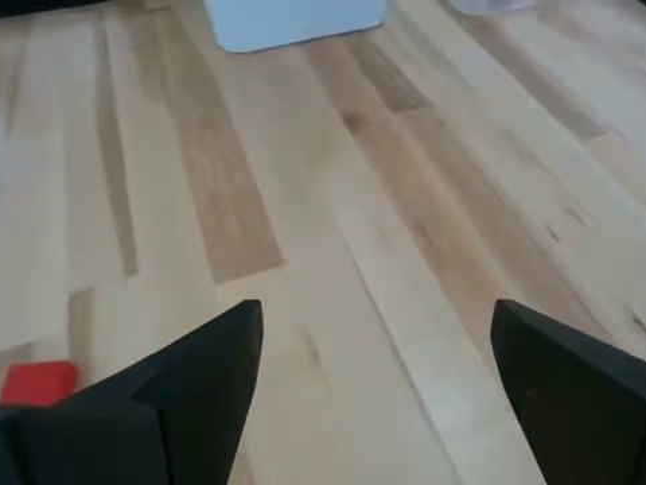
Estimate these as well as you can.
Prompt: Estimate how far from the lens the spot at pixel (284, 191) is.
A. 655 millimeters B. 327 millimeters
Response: B

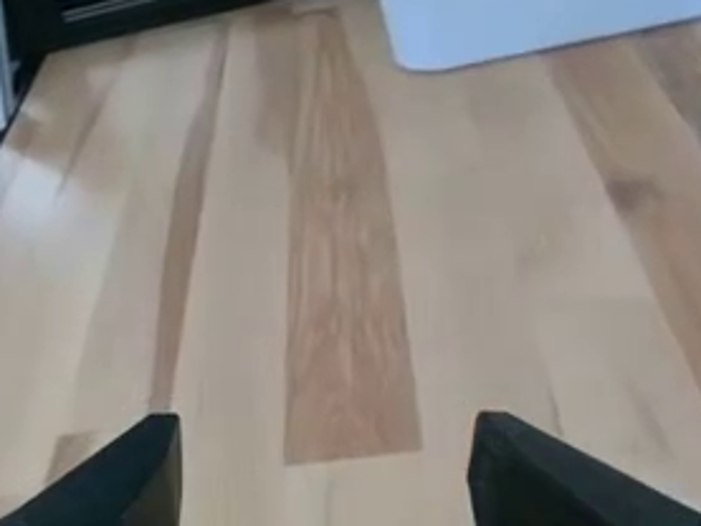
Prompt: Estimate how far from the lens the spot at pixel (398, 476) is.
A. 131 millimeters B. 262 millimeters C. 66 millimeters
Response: B

